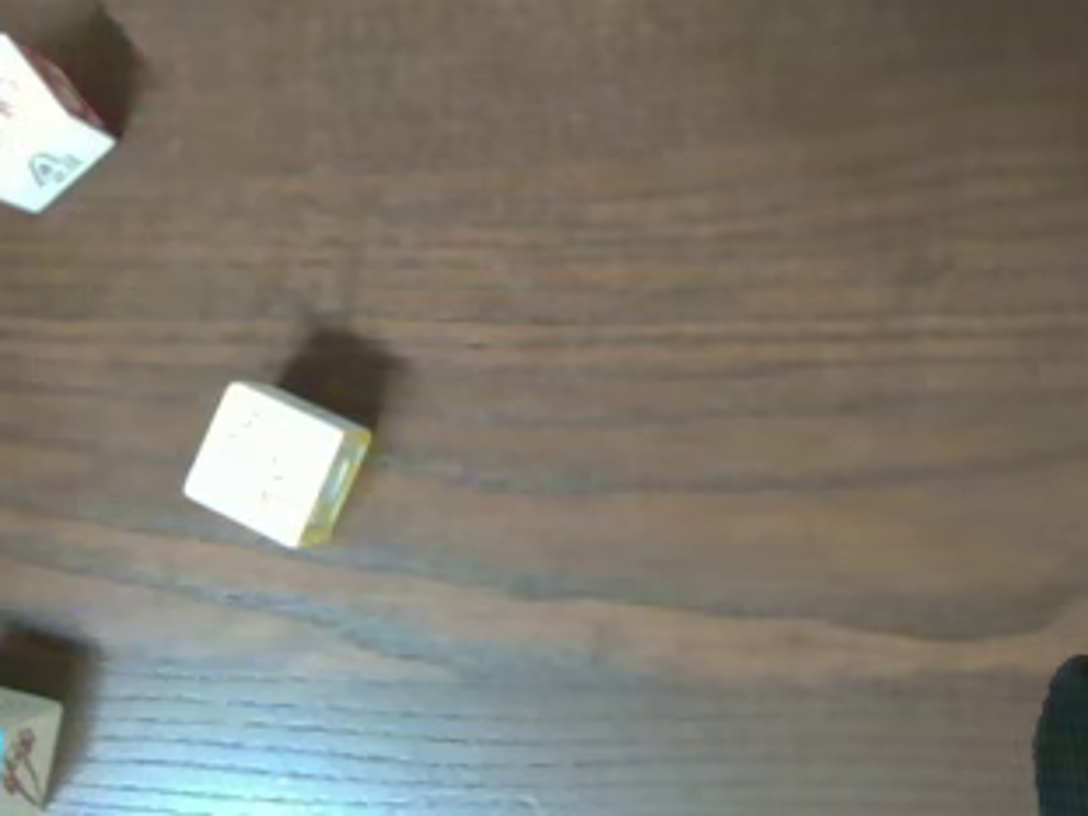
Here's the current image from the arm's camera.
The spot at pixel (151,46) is 0 mm above the table.
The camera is 283 mm above the table.
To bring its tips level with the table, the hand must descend 187 mm.
